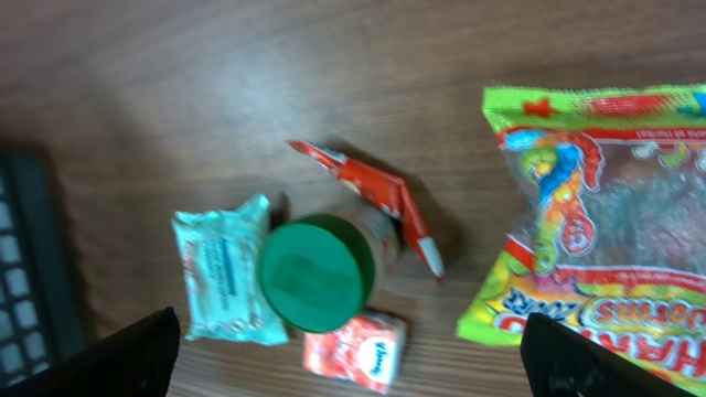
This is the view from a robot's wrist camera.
Assuming the lens faces south, is the teal plastic packet at (222, 236) west or east of the red Nescafe stick sachet at (381, 188)?

East

Which of the red Nescafe stick sachet at (381, 188) or the teal plastic packet at (222, 236) would a right-to-left scan of the image pass over first?

The red Nescafe stick sachet

